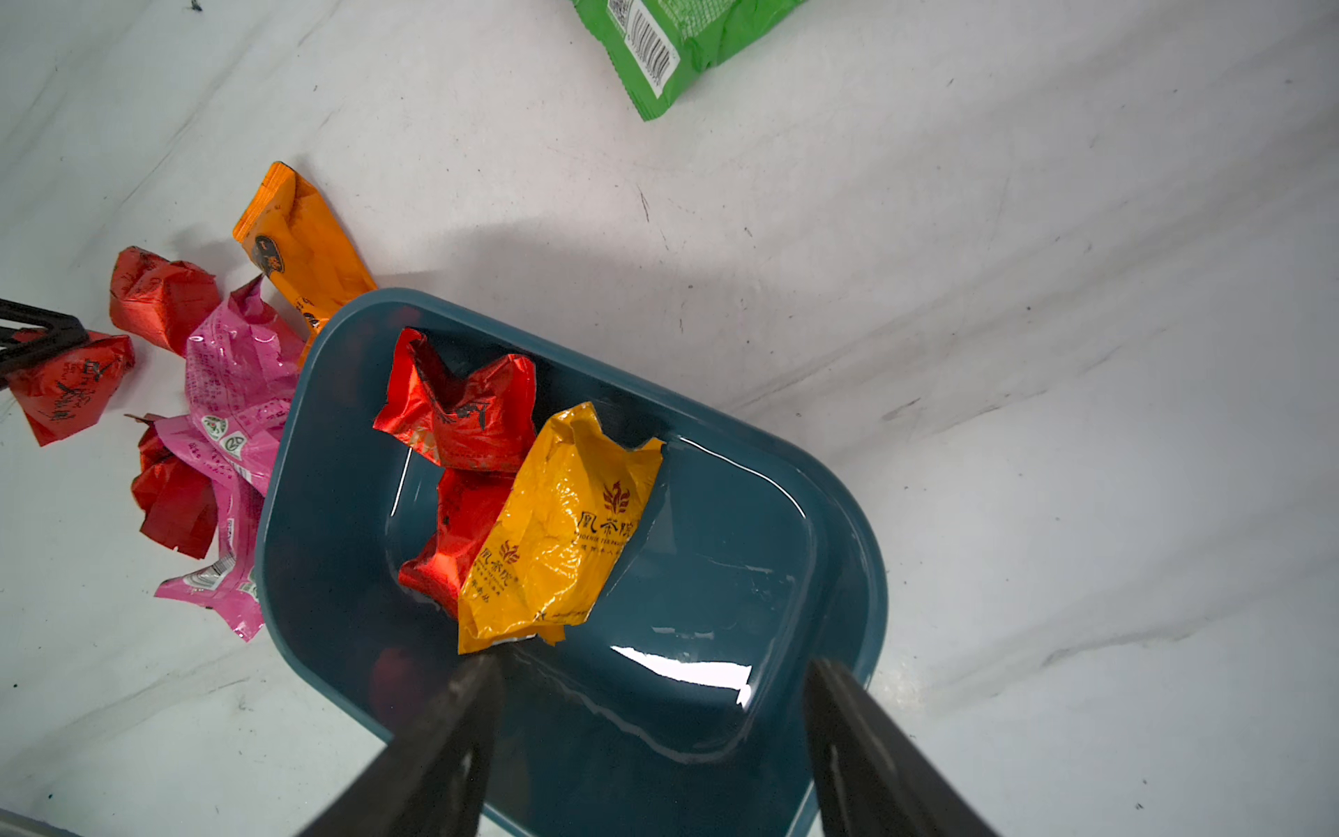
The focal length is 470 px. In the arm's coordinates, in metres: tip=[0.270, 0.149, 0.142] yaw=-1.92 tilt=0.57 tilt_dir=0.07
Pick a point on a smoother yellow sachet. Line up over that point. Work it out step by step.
Smoother yellow sachet: pixel (569, 518)
Where the gripper would land: (725, 552)
Gap right in the picture ≈ -0.053 m
Gap up in the picture ≈ 0.019 m
Picture right, in the arm's axes = (cos(yaw), sin(yaw)) = (cos(-1.92), sin(-1.92)) = (-0.342, -0.940)
Picture up, in the arm's axes = (-sin(yaw), cos(yaw)) = (0.940, -0.342)
Move = gap right × picture right + gap up × picture up = -0.053 × (-0.342, -0.940) + 0.019 × (0.940, -0.342) = (0.036, 0.043) m
Target = tip + move = (0.270, 0.149) + (0.036, 0.043) = (0.306, 0.192) m
Length of the move = √(0.036² + 0.043²) = 0.056 m
Already lined up (within 0.02 m)? 0.056 ≥ 0.02, so no
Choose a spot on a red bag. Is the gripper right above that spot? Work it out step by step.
Red bag: pixel (471, 495)
Where the gripper would land: (725, 552)
Gap right in the picture ≈ -0.115 m
Gap up in the picture ≈ 0.022 m
Picture right, in the arm's axes = (cos(yaw), sin(yaw)) = (cos(-1.92), sin(-1.92)) = (-0.342, -0.940)
Picture up, in the arm's axes = (-sin(yaw), cos(yaw)) = (0.940, -0.342)
Move = gap right × picture right + gap up × picture up = -0.115 × (-0.342, -0.940) + 0.022 × (0.940, -0.342) = (0.060, 0.101) m
Target = tip + move = (0.270, 0.149) + (0.060, 0.101) = (0.330, 0.250) m
Length of the move = √(0.060² + 0.101²) = 0.117 m
Lined up (within 0.02 m)? 0.117 ≥ 0.02, so no
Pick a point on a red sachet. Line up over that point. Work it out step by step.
Red sachet: pixel (164, 294)
Where the gripper would land: (725, 552)
Gap right in the picture ≈ -0.312 m
Gap up in the picture ≈ 0.121 m
Picture right, in the arm's axes = (cos(yaw), sin(yaw)) = (cos(-1.92), sin(-1.92)) = (-0.342, -0.940)
Picture up, in the arm's axes = (-sin(yaw), cos(yaw)) = (0.940, -0.342)
Move = gap right × picture right + gap up × picture up = -0.312 × (-0.342, -0.940) + 0.121 × (0.940, -0.342) = (0.220, 0.252) m
Target = tip + move = (0.270, 0.149) + (0.220, 0.252) = (0.490, 0.401) m
Length of the move = √(0.220² + 0.252²) = 0.335 m
Already lined up (within 0.02 m)? 0.335 ≥ 0.02, so no
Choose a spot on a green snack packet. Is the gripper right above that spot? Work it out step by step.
Green snack packet: pixel (667, 39)
Where the gripper would land: (725, 552)
Gap right in the picture ≈ -0.020 m
Gap up in the picture ≈ 0.197 m
Picture right, in the arm's axes = (cos(yaw), sin(yaw)) = (cos(-1.92), sin(-1.92)) = (-0.342, -0.940)
Picture up, in the arm's axes = (-sin(yaw), cos(yaw)) = (0.940, -0.342)
Move = gap right × picture right + gap up × picture up = -0.020 × (-0.342, -0.940) + 0.197 × (0.940, -0.342) = (0.192, -0.049) m
Target = tip + move = (0.270, 0.149) + (0.192, -0.049) = (0.462, 0.100) m
Length of the move = √(0.192² + (-0.049)²) = 0.198 m
Lined up (within 0.02 m)? 0.198 ≥ 0.02, so no
